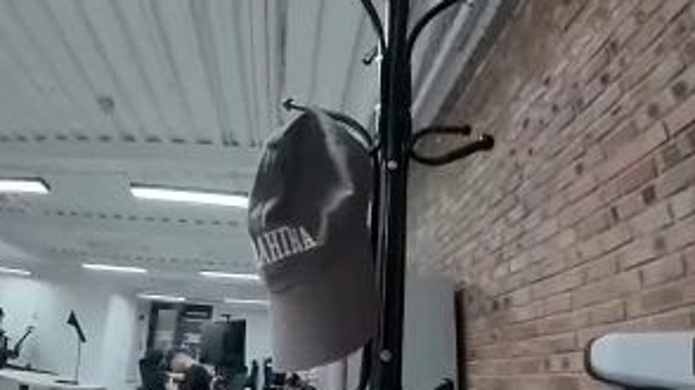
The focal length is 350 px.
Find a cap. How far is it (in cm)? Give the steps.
Location: (310, 235)
Endpoints: (251, 241), (374, 241)
Size in pixels = 374 − 251 = 123 px
Physical size ≈ 11.7 cm
Depth = focal length × physical size / size in pixels = 350 × 11.7 / 123 = 33.3 cm
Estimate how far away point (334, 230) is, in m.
0.325
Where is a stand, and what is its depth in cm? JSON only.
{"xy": [395, 195], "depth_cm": 45.7}
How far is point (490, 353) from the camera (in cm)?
127.3
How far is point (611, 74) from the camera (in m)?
0.761
